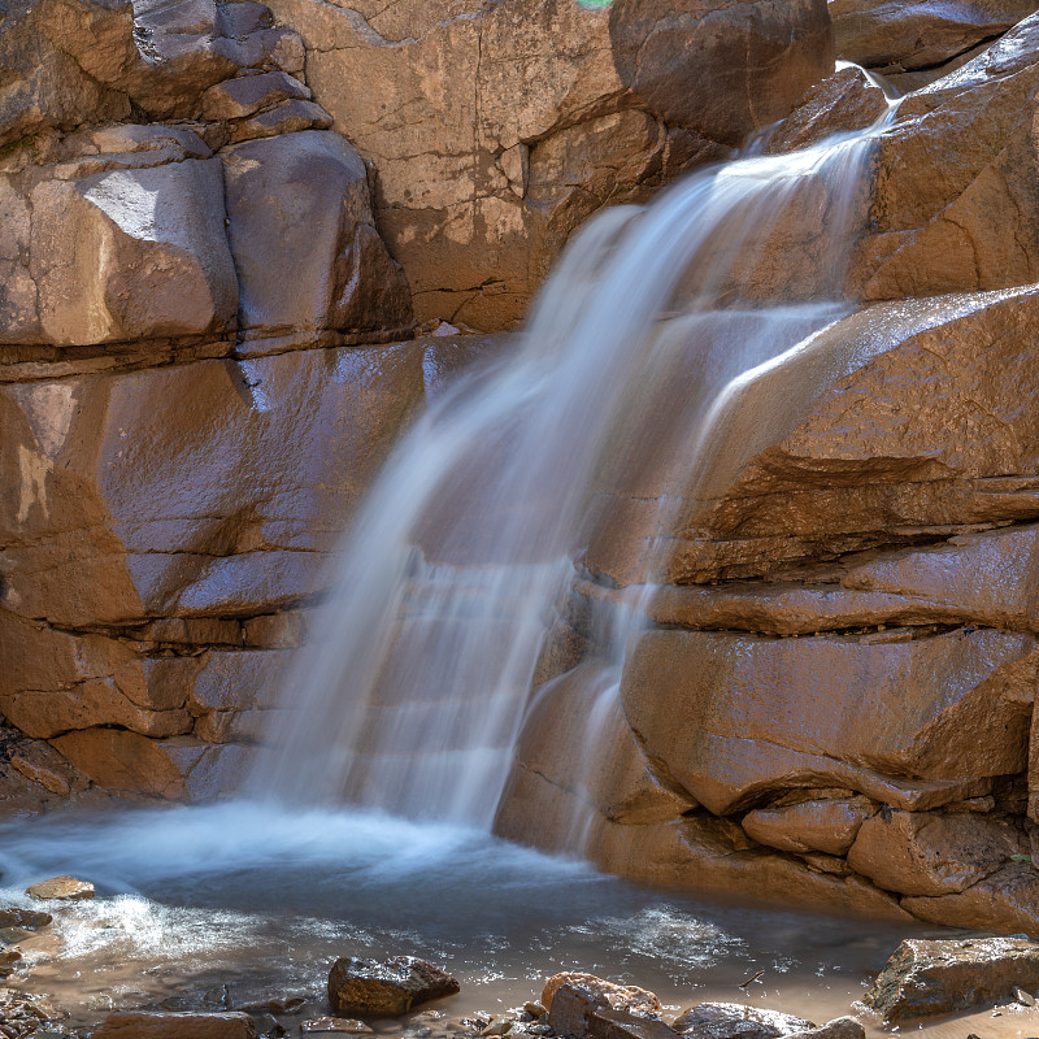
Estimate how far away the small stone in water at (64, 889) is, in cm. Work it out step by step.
Endpoints: (27, 888), (95, 888)
True span ≈ 28.4 cm
Span in pixels = 95 − 27 = 68 px
Focal length ≈ 1140 px
Depth = focal length × true span ÷ span in pixels = 1140 × 28.4 ÷ 68 = 476.1 cm
